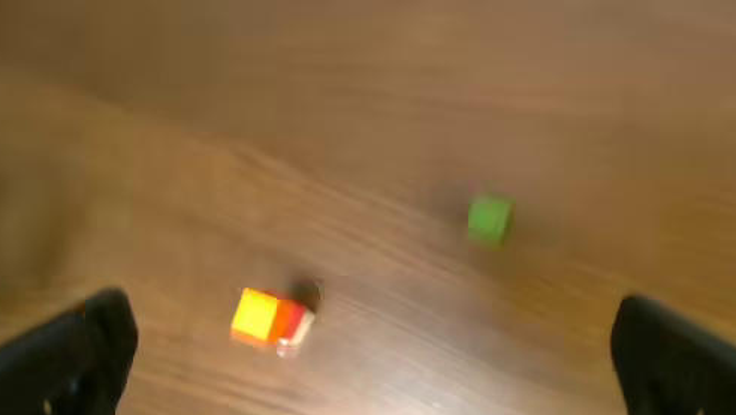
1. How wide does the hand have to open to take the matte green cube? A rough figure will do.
Roughly 29 millimetres
